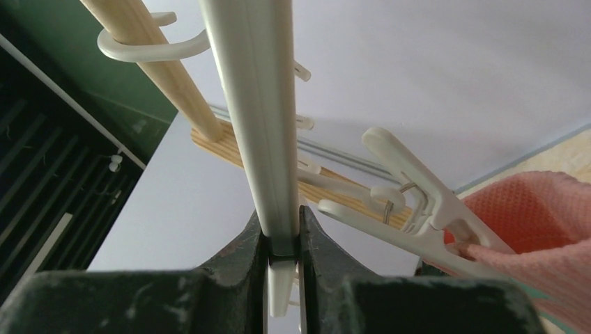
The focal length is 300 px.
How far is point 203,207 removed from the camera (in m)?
0.918

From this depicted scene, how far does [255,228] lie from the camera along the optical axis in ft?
0.356

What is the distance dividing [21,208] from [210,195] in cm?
185.8

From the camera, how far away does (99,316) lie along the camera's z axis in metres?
0.030

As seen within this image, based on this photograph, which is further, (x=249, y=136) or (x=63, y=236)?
(x=63, y=236)

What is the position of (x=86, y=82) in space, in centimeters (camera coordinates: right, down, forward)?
(-120.0, -49.8, 171.1)

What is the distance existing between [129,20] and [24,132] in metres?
2.314

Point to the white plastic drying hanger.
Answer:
(254, 104)

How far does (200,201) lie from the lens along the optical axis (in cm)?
92.4

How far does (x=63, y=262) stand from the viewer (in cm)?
232.6

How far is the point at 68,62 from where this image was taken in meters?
1.588

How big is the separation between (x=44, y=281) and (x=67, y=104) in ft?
7.596

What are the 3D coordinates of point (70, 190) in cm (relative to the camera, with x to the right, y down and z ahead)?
(-170.3, 16.0, 224.9)

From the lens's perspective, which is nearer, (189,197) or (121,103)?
(189,197)

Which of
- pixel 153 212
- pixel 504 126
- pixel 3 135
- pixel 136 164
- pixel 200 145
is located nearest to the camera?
pixel 200 145

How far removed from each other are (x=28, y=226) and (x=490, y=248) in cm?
271.2

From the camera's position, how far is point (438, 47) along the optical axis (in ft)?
1.700

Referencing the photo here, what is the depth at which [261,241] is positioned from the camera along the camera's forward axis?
96 millimetres
